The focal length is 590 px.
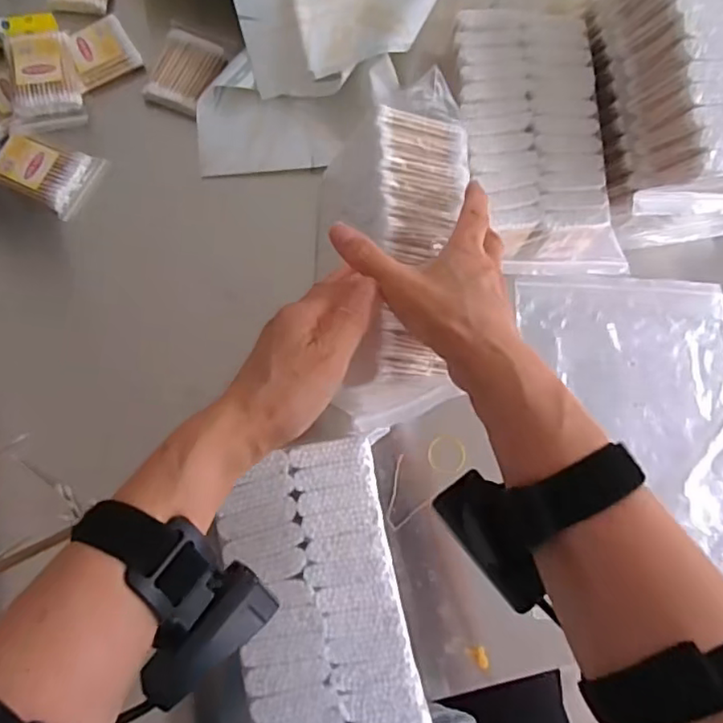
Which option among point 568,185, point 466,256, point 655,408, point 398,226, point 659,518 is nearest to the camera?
point 659,518

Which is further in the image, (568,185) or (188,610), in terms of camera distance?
(568,185)

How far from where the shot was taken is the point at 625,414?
0.536m

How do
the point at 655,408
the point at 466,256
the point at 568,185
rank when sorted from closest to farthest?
the point at 466,256, the point at 568,185, the point at 655,408

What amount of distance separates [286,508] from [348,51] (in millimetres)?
369

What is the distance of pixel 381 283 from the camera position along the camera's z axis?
33.8cm

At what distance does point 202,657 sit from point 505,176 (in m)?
0.391

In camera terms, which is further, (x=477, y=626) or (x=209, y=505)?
(x=477, y=626)

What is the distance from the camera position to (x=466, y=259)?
34.5 cm

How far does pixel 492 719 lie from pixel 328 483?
0.224 meters

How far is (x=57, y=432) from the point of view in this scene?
2.107ft

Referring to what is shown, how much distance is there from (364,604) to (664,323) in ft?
1.166

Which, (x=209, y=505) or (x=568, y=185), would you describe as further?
(x=568, y=185)

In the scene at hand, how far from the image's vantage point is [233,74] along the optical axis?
1.614 feet

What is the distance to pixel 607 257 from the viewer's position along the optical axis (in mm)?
519

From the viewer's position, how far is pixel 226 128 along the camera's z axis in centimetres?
51.5

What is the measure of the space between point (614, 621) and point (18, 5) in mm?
681

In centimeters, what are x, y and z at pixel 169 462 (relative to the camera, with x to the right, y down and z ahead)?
(-9.2, 4.7, 28.1)

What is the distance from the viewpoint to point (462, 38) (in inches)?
19.05

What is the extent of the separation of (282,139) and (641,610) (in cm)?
44.0

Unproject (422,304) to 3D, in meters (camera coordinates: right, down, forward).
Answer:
(0.032, -0.031, 0.322)

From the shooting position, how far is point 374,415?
1.621 ft

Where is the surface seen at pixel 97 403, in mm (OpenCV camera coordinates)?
(-315, 49, 692)
